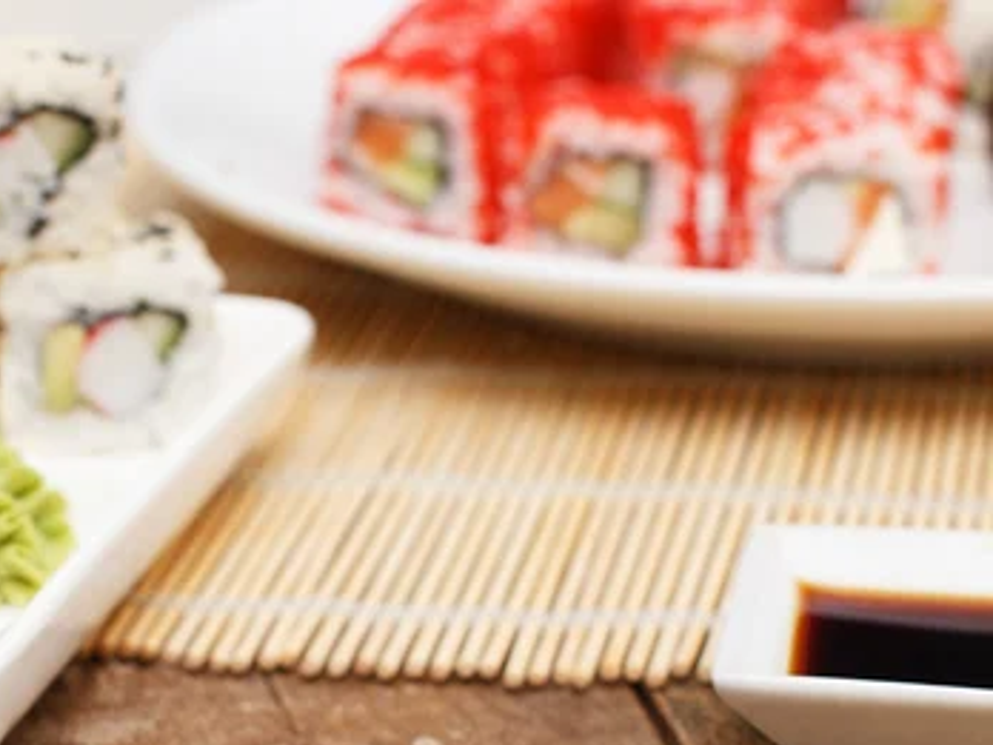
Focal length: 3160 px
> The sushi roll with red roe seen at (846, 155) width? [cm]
4.2
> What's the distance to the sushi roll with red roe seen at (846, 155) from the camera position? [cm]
58.0
